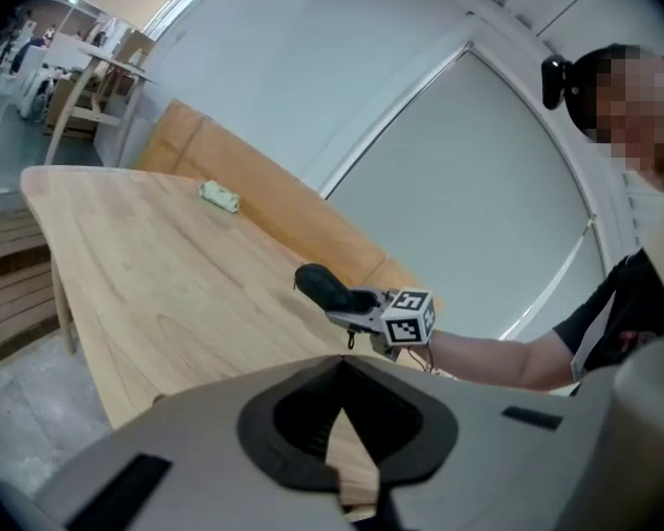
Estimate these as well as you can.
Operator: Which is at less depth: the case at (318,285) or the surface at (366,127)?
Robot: case at (318,285)
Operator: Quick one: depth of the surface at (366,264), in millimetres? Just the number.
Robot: 795
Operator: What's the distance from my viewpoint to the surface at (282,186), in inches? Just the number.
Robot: 29.4
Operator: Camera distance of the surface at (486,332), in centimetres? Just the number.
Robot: 102.5
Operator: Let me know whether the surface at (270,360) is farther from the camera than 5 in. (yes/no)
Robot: yes
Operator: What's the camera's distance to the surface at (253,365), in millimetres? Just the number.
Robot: 269
